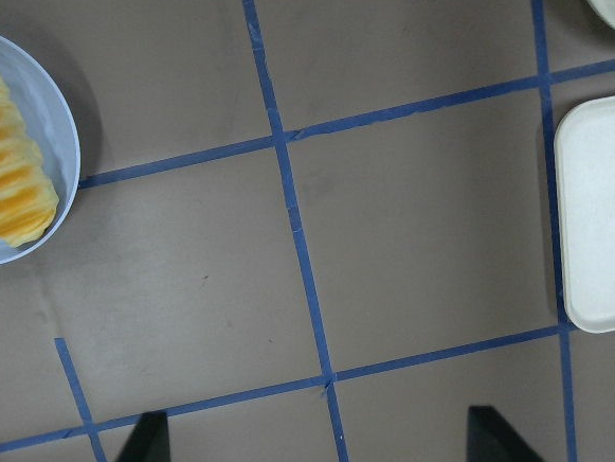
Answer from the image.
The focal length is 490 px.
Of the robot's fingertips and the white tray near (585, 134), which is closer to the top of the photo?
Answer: the white tray near (585, 134)
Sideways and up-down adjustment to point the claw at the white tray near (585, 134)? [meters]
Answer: right: 0.265 meters and up: 0.130 meters
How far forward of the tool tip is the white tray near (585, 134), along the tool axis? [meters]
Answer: roughly 0.292 meters
